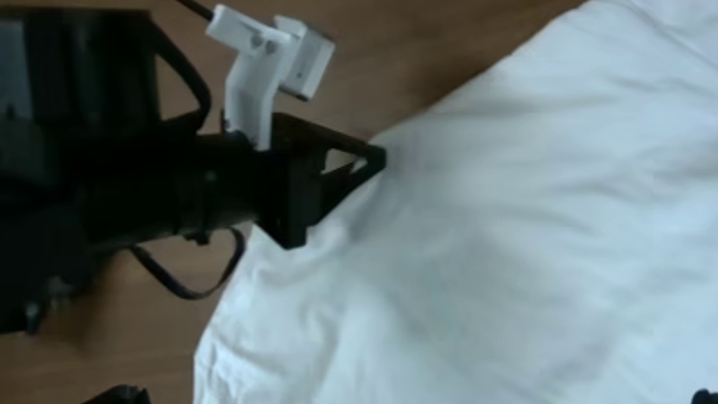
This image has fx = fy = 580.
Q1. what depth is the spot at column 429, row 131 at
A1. around 0.421 m

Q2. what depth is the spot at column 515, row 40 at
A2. around 0.396 m

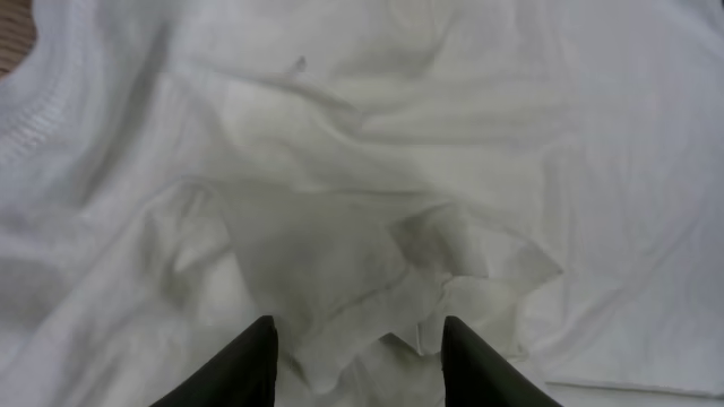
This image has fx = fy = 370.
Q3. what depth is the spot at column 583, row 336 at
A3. around 0.224 m

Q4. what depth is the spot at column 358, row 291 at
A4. around 0.145 m

